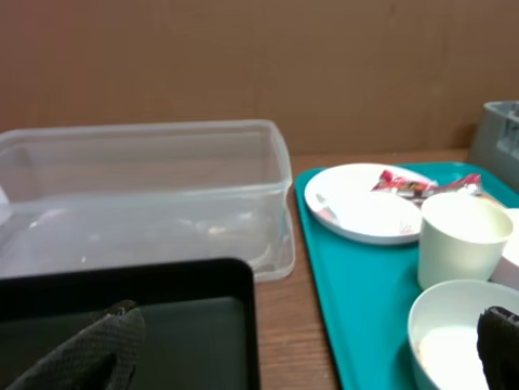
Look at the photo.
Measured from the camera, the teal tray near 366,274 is three hundred fifty-nine millimetres away.
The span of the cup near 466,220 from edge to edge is sixty-eight millimetres.
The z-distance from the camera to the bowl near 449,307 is two hundred eighty-nine millimetres.
